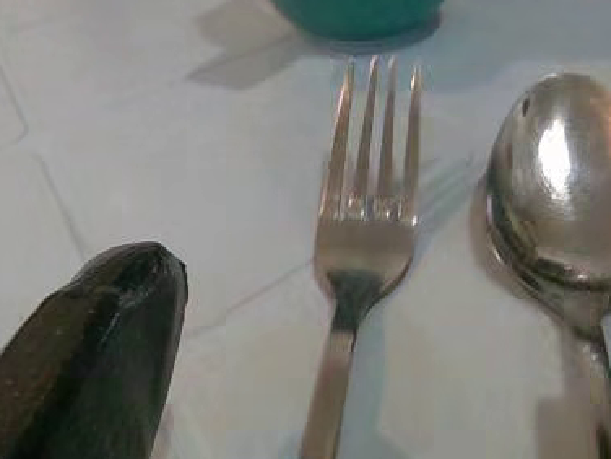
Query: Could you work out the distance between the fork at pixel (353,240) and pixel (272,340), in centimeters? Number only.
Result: 3.5
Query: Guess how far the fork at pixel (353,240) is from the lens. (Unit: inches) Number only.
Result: 6.3
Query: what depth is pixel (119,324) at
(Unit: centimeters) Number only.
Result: 7.6
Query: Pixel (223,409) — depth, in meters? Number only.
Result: 0.126
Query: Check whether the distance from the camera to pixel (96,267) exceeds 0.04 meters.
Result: Yes.
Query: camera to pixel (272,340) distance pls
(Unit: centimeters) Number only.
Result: 13.8
